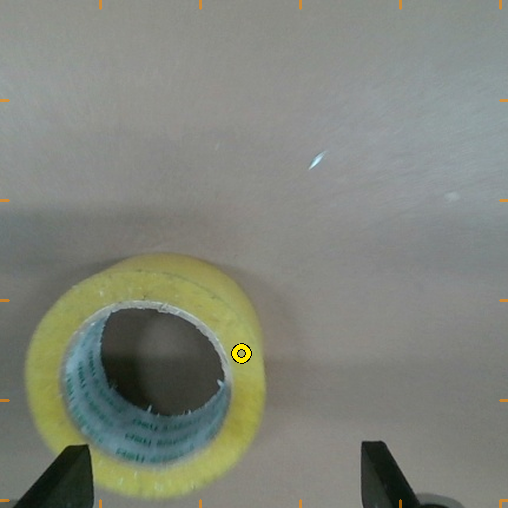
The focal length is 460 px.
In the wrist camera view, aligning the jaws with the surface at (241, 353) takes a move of 0.4 cm to the right and 3.0 cm up.
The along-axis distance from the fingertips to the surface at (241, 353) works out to 2.2 cm.
